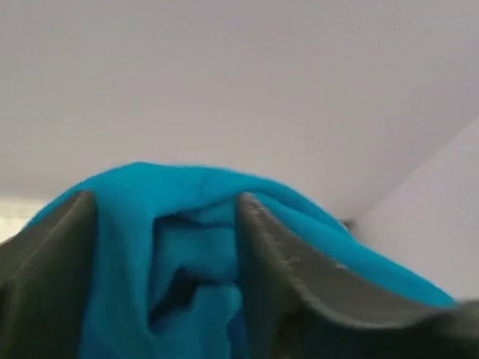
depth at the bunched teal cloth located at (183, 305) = 6 inches
